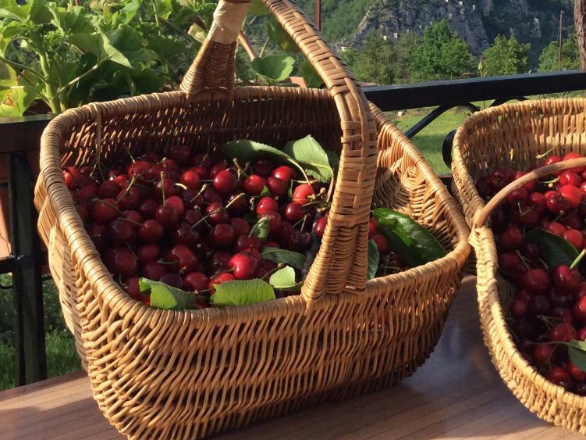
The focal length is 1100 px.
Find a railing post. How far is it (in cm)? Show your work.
Pixel: (26, 273)
Endpoints: (18, 153), (32, 381)
Span in pixels = sqrt((32 - 18)^2 + (381 - 153)^2) = 228 px
Real span ≈ 27.5 cm
Depth = focal length * real span / span in pixels = 1100 * 27.5 / 228 = 132.7 cm
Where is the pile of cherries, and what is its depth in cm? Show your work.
Pixel: (202, 218)
Endpoints: (78, 211), (385, 237)
Span in pixels = sqrt((385 - 78)^2 + (237 - 211)^2) = 308 px
Real span ≈ 32.3 cm
Depth = focal length * real span / span in pixels = 1100 * 32.3 / 308 = 115.4 cm
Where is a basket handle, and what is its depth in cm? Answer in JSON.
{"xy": [349, 108], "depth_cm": 99.7}
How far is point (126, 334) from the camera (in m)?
0.977
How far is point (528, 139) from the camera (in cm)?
144.6
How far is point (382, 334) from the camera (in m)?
1.082
